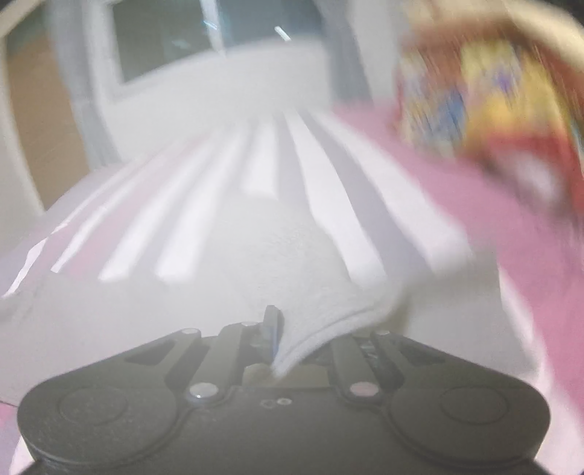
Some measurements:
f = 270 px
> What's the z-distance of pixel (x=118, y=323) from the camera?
The depth of pixel (x=118, y=323) is 0.24 metres.
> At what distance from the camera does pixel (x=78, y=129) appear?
The camera sees pixel (x=78, y=129) at a depth of 1.53 metres.
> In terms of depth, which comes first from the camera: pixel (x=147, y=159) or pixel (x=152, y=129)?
Depth-wise, of pixel (x=147, y=159) and pixel (x=152, y=129), the nearer is pixel (x=147, y=159).
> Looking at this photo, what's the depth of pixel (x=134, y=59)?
The depth at pixel (x=134, y=59) is 1.40 metres.
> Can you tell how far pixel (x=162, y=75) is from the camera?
Pixel (x=162, y=75) sits 1.50 metres from the camera.
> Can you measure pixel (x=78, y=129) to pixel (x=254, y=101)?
As the crow flies, pixel (x=78, y=129) to pixel (x=254, y=101) is 1.46 metres.
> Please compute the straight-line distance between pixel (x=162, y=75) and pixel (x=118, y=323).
Straight-line distance, pixel (x=162, y=75) to pixel (x=118, y=323): 1.97 metres.
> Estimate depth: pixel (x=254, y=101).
From where the picture was taken, pixel (x=254, y=101) is about 1.69 metres away.
